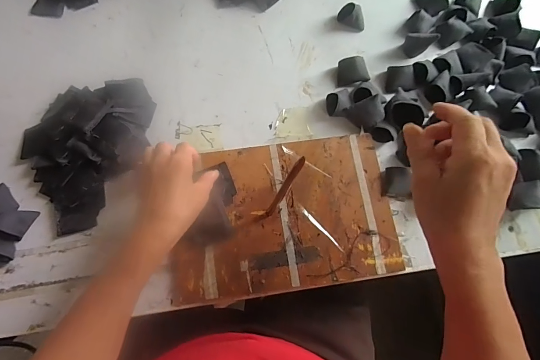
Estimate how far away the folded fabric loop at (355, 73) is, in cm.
43.8
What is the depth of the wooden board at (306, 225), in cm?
38.5
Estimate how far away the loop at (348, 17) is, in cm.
46.4
